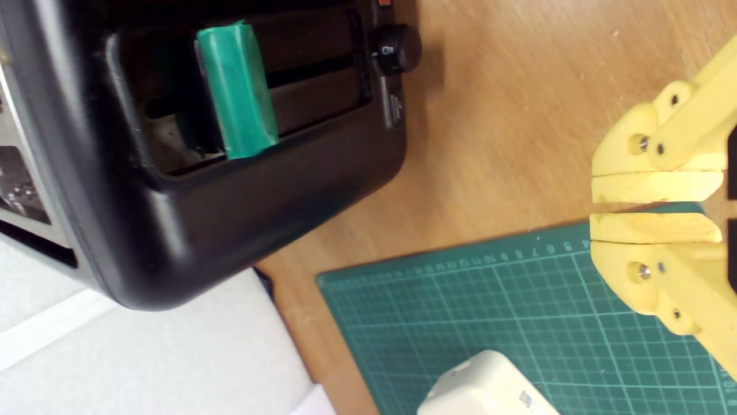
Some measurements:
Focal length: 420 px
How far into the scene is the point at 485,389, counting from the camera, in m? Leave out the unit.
0.422
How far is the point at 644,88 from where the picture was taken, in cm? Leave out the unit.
29.7
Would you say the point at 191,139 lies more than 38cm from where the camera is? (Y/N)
N
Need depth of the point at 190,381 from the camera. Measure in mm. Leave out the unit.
594
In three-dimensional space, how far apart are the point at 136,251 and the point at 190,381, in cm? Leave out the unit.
43.9
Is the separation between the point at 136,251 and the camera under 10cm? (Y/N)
N
